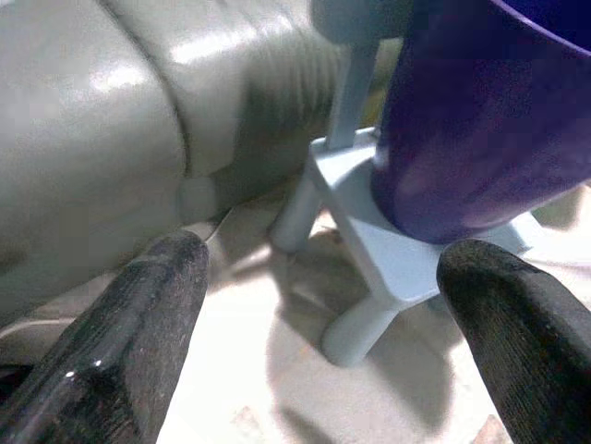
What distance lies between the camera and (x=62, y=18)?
413mm

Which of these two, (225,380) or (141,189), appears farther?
(225,380)

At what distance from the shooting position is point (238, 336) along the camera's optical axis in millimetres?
705

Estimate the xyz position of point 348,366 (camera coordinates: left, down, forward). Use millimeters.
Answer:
(-92, 273, 703)

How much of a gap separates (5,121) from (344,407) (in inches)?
25.26

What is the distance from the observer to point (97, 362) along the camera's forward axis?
5.5cm

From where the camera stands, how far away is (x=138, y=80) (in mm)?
404

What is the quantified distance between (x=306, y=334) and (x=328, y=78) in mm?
471

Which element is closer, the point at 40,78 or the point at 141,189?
the point at 40,78

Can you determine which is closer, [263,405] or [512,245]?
[512,245]

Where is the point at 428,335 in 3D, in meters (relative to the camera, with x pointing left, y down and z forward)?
(-0.264, 0.231, 0.762)

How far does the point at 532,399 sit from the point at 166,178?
1.547 feet

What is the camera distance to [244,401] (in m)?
0.646

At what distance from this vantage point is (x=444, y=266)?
0.323ft

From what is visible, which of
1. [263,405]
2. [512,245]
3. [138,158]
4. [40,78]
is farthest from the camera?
[263,405]

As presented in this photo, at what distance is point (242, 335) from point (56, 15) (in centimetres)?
55.8

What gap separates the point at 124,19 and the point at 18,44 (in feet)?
0.364

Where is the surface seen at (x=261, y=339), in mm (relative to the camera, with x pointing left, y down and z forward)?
(72, 224, 710)

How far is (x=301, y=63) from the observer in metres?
0.493

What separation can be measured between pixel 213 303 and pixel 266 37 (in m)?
0.489

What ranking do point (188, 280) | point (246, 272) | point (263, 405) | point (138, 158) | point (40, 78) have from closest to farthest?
point (188, 280) → point (40, 78) → point (138, 158) → point (263, 405) → point (246, 272)

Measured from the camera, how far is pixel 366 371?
2.316 feet

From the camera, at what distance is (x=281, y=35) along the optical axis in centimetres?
47.4
